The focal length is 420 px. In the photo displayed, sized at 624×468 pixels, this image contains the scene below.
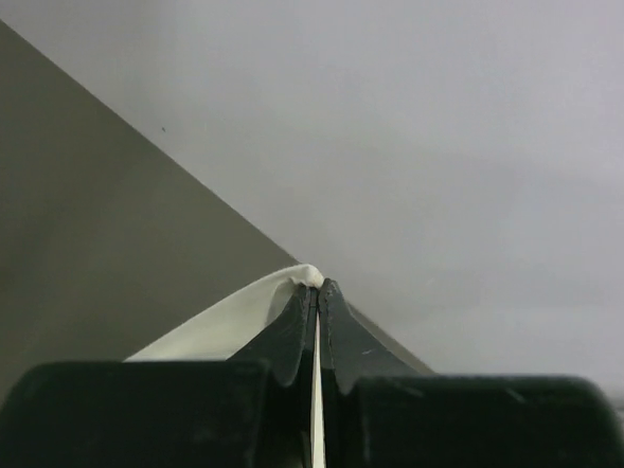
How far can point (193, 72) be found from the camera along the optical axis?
19.26 inches

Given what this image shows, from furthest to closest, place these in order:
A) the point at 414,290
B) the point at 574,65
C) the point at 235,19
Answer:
the point at 414,290 → the point at 235,19 → the point at 574,65

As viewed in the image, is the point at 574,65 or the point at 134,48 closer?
the point at 574,65

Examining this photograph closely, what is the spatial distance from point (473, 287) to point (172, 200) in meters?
0.459

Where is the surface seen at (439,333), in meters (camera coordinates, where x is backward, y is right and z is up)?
(-0.733, 0.227, -0.177)

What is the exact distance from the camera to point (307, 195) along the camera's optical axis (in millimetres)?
580

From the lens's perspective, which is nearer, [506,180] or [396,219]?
[506,180]

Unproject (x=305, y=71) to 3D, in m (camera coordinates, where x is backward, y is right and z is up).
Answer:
(-0.443, -0.007, 0.174)

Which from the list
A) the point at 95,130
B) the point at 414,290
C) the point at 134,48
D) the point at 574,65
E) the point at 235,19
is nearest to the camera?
the point at 574,65

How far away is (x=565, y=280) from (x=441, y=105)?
12.26 inches

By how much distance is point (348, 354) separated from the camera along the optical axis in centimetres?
8.2

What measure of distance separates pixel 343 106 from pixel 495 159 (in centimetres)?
17.6

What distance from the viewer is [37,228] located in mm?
462

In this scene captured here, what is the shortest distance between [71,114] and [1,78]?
0.258 feet

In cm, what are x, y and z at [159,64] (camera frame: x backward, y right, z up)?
(-49.5, -18.2, 20.3)

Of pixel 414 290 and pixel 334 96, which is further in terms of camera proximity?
pixel 414 290

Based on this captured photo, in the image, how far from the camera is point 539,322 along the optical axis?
629 millimetres

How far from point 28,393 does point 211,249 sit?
1.898 feet

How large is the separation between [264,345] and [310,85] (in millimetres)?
410

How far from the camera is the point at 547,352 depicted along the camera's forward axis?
2.225 ft

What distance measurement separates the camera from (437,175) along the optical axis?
0.489 meters

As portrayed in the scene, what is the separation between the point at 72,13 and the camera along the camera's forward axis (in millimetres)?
480

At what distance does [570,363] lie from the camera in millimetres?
683
